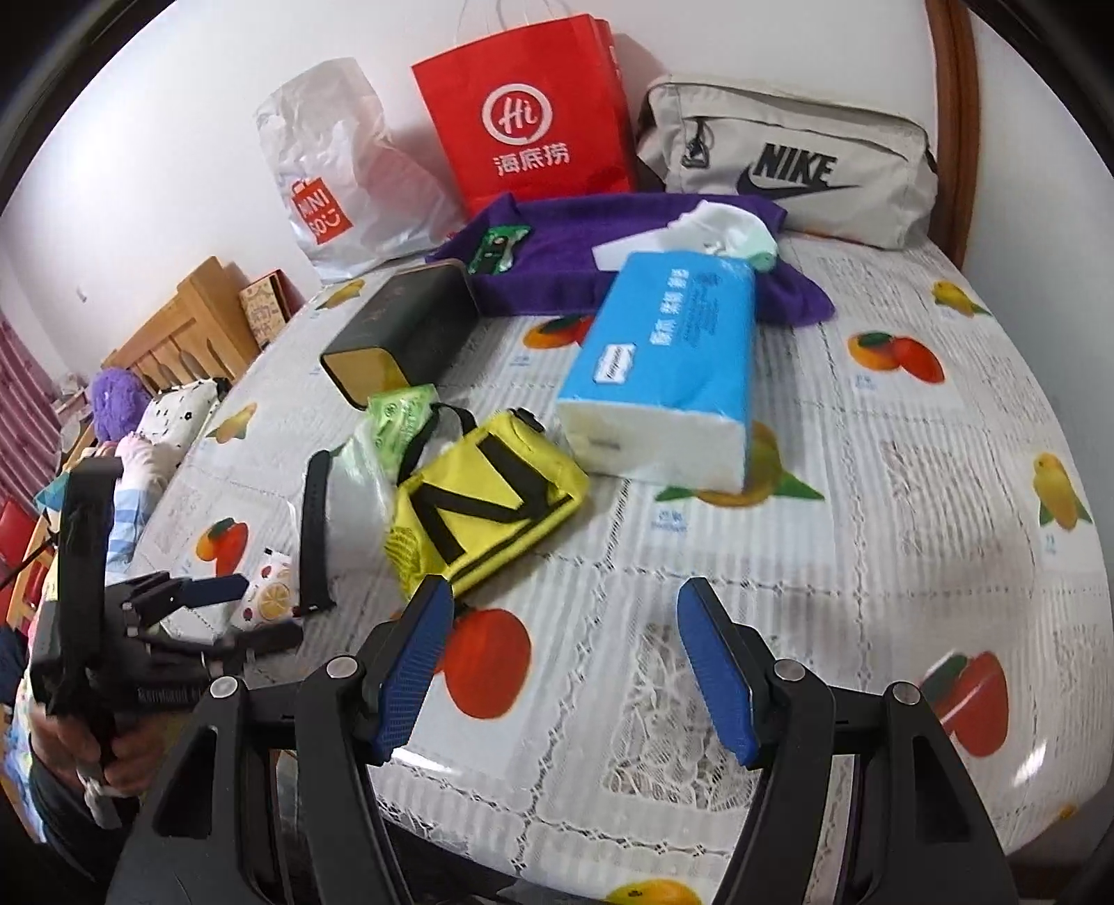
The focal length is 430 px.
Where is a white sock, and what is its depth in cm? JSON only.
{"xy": [724, 230], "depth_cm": 30.0}
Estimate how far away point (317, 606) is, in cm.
21.1
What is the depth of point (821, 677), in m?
0.141
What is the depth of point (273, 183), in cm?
54.9
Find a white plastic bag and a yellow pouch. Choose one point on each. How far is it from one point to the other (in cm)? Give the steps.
White plastic bag: at (342, 166), depth ≈ 37.1 cm
Yellow pouch: at (487, 502), depth ≈ 21.1 cm
Difference across the image ≈ 45.5 cm
Depth difference = 37.1 - 21.1 = 16.0 cm
Straight-line distance = sqrt(difference across the image^2 + depth difference^2) = sqrt(45.5^2 + 16.0^2) = 48.2 cm
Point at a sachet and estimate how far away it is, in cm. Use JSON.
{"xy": [268, 592], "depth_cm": 22.6}
